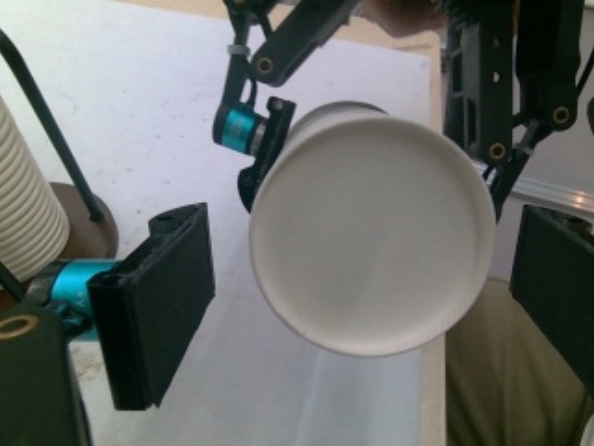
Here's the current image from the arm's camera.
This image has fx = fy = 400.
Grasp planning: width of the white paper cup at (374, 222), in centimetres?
about 5.5 centimetres

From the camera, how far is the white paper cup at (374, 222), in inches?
about 3.5 inches

